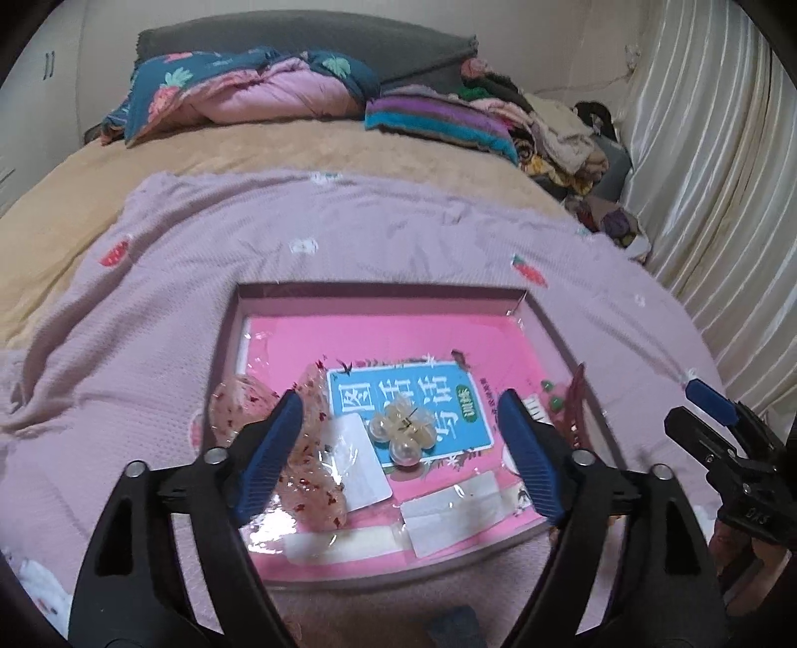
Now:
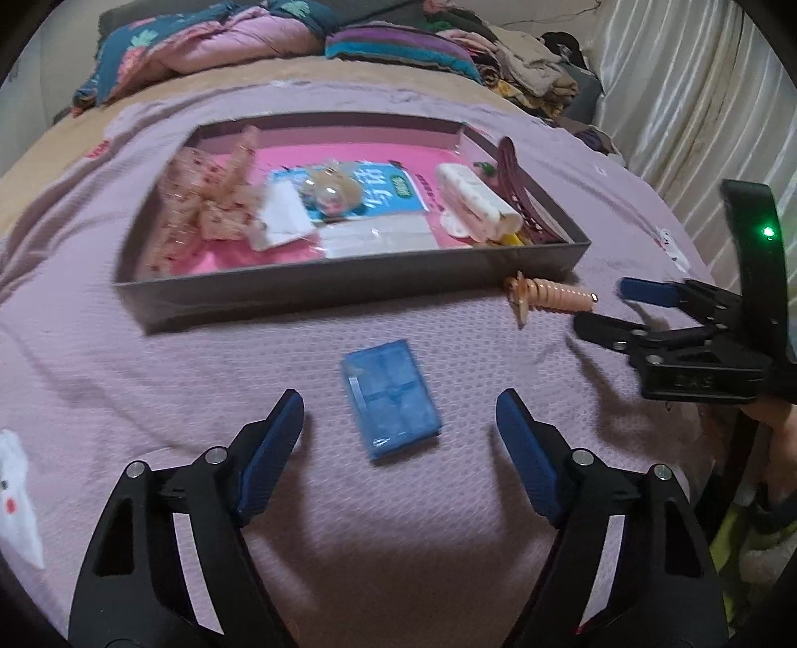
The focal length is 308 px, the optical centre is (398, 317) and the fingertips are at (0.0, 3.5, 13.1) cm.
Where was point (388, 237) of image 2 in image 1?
[462, 509]
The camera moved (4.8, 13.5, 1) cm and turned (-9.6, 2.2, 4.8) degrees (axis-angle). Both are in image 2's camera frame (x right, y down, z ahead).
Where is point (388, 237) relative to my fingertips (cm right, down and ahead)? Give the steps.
Same point in image 1: (462, 509)
Lens distortion: too large to triangulate
Depth: about 17.4 cm
Right of the camera: about -0.5 cm
Down from the camera: about -4.7 cm
From the fingertips = (right, down, depth) - fingertips = (-0.5, -4.7, 17.4) - (0.0, 3.5, 13.1) = (-0.5, -8.2, 4.3) cm
Between the fingers? no
